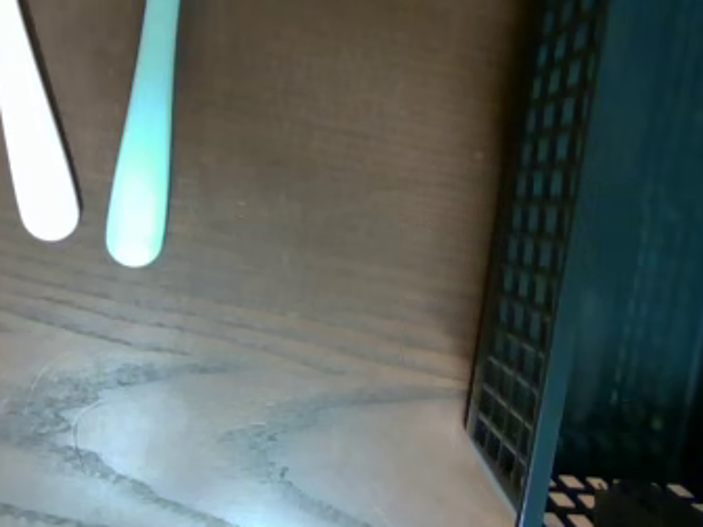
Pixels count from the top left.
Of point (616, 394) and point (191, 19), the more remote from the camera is point (616, 394).
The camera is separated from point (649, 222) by 0.304 meters.
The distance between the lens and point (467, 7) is 0.280 meters.
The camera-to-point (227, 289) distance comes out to 0.272 meters.
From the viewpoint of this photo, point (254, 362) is 0.278 meters away.
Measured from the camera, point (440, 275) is 0.290 meters away.
